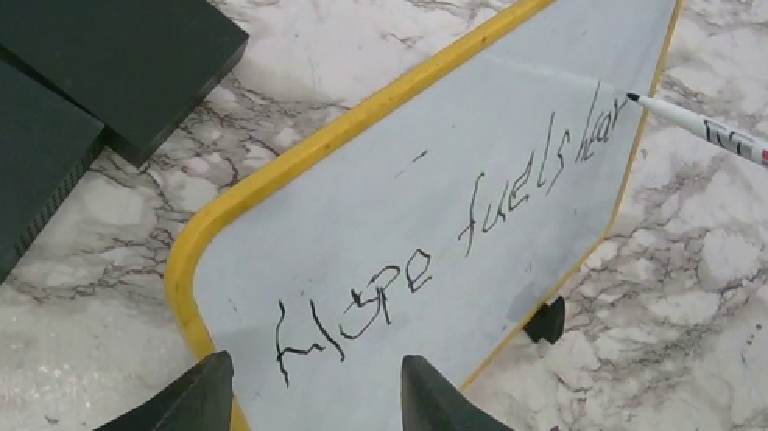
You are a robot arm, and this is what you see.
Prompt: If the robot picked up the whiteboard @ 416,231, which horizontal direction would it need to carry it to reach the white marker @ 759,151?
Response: right

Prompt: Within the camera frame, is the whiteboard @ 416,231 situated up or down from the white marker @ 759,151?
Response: down

